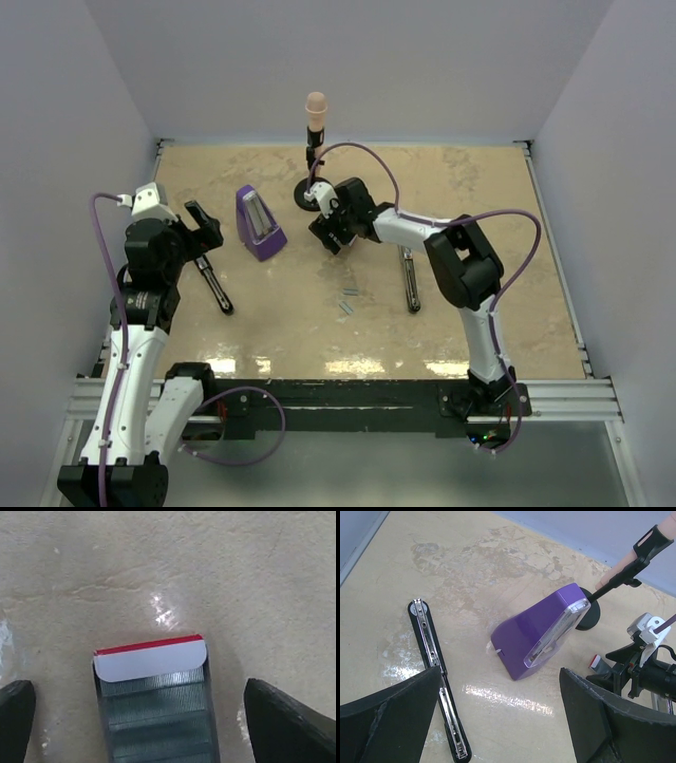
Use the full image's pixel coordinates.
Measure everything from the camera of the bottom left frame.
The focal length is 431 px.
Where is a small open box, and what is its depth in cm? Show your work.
Position in the image: (161, 745)
Edge pixels: (107, 750), (216, 732)
Size in the image = √((216 - 107)² + (750 - 732)²) = 110 px
Actual size ≈ 3.9 cm
Depth = focal length × actual size / size in the image = 431 × 3.9 / 110 = 15.3 cm
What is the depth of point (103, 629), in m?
0.152
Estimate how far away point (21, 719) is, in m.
0.135
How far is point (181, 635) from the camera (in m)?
0.154
